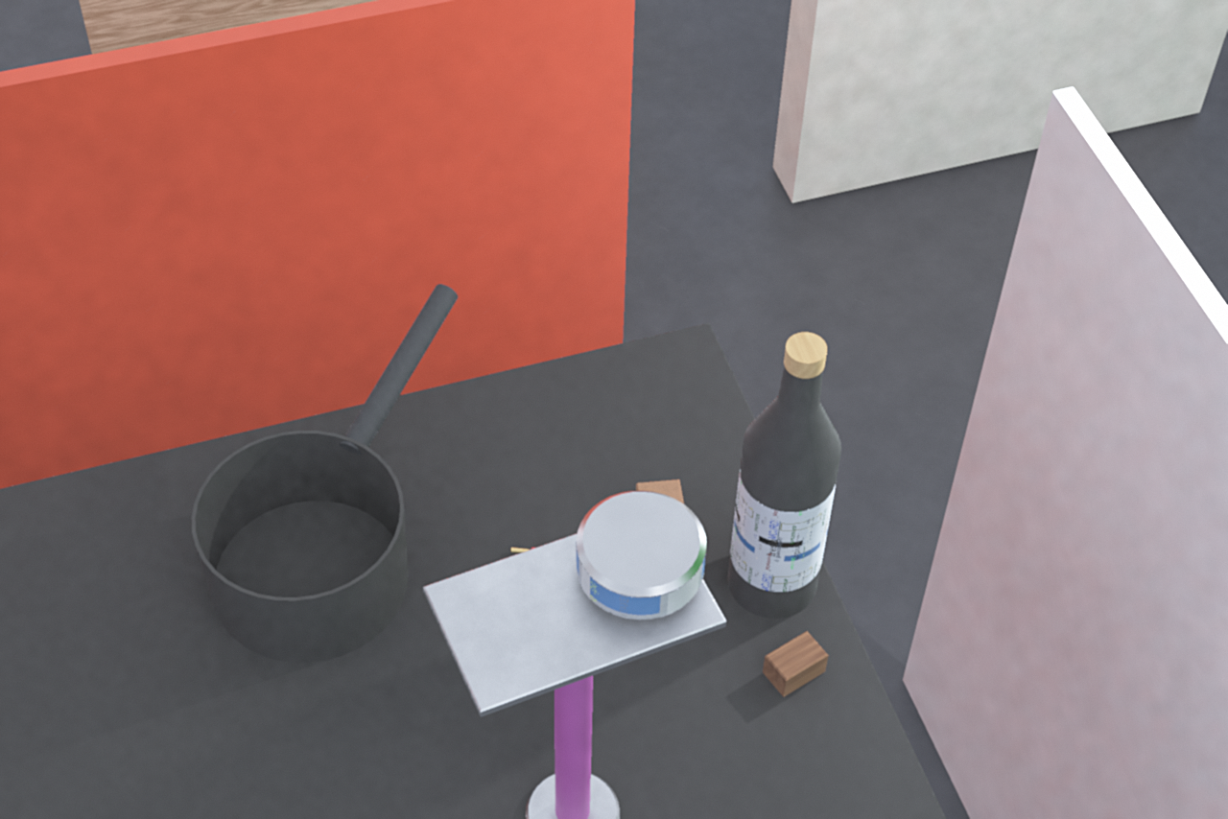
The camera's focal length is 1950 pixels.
Checking: how far is the bottle at [785, 490] from my camera right now? Answer in a sentence. I'd estimate 1.50 meters.
What's the 3D distance the block at [794, 664] to the can at [640, 554]? Tell me briefly. Somewhere around 0.35 meters.
what is distance of the can at [640, 554] to the camera
Tell me briefly. Maybe 1.27 meters.
Depth-wise, which is further back, the surface at [585, 663] or the block at [794, 664]? Answer in a sentence. The block at [794, 664] is the farther one.
Please determine whether the surface at [538, 251] is closer to the camera than the pot at [313, 526]. Answer yes or no. No
Work out how far the surface at [758, 524] is from the camera's viewpoint. Tell me briefly. Looks like 1.54 meters.
